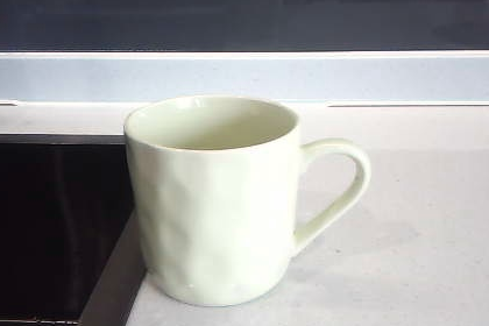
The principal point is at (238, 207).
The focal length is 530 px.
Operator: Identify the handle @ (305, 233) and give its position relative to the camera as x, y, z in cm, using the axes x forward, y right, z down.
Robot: (29.6, 3.8, 1.4)
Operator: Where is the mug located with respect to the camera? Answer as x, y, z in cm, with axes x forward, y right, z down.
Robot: (23.2, -0.9, -2.0)
